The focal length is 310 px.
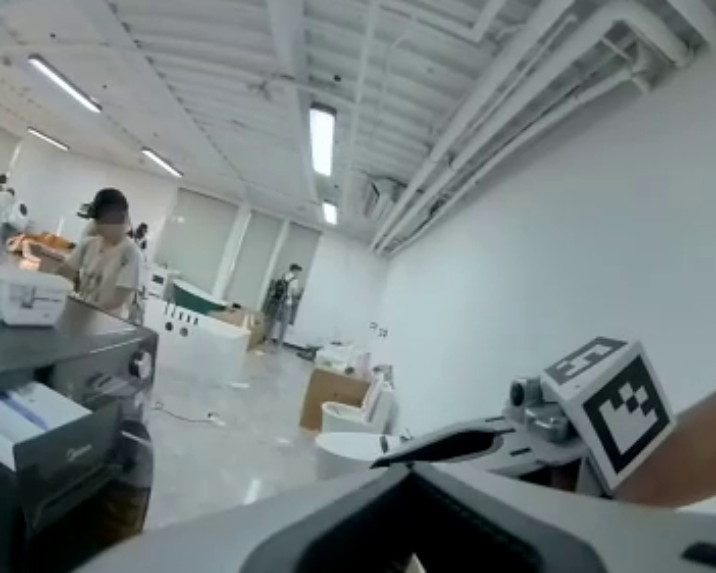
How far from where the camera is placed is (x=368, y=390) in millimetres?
2903

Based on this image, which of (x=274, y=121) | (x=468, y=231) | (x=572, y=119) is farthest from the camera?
(x=274, y=121)

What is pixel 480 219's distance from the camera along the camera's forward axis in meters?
2.100

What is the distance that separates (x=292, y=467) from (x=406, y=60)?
2.938 m

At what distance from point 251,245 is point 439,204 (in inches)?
123.99

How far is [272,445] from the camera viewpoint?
7.822ft

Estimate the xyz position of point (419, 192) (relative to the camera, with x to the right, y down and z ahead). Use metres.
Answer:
(0.594, -0.945, 2.970)

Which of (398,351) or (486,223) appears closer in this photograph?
(486,223)

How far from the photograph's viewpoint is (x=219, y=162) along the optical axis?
434.3cm

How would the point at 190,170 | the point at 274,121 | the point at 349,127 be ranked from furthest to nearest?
the point at 190,170, the point at 274,121, the point at 349,127

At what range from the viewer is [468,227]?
2.299 metres

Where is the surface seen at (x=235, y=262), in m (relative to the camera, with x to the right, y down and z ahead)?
(-1.963, -0.401, 4.868)

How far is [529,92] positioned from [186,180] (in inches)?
201.86

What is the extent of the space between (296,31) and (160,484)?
279.5 cm

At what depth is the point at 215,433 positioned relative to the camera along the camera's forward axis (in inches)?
89.48

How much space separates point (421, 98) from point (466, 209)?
38.37 inches

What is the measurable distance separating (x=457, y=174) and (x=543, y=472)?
8.167ft

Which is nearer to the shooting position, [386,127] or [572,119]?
[572,119]

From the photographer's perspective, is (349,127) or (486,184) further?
(349,127)

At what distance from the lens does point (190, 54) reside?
2171 millimetres

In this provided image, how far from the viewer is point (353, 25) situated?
1.546 meters

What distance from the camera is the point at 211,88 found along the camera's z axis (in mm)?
2668

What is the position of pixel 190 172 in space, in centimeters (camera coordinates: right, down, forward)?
(-267.6, -181.6, 458.4)
